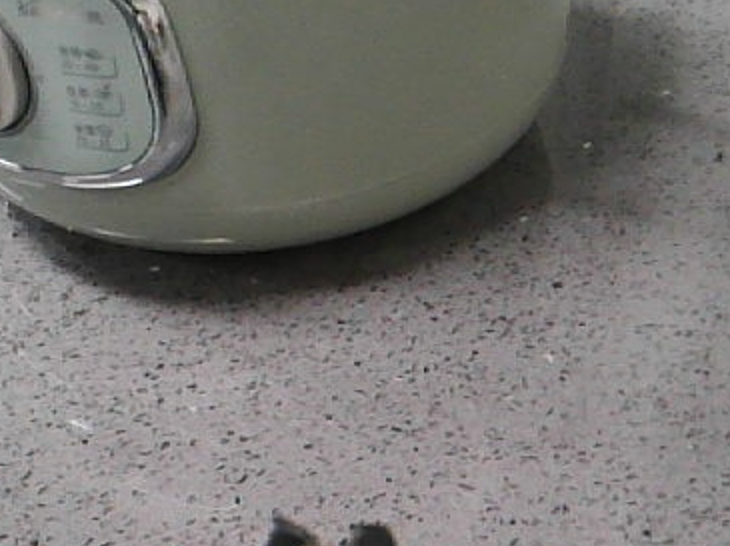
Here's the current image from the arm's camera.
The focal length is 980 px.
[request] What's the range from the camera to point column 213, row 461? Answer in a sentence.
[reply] Measured from the camera, point column 213, row 461 is 27.2 cm away.
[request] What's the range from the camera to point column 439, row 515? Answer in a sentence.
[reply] Measured from the camera, point column 439, row 515 is 25.5 cm away.
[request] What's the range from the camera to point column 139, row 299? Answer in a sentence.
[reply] Measured from the camera, point column 139, row 299 is 32.8 cm away.
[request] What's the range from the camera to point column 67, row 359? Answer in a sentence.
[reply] Measured from the camera, point column 67, row 359 is 30.7 cm away.
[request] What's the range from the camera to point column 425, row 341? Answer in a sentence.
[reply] Measured from the camera, point column 425, row 341 is 30.4 cm away.
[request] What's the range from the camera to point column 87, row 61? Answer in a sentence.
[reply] Measured from the camera, point column 87, row 61 is 26.7 cm away.
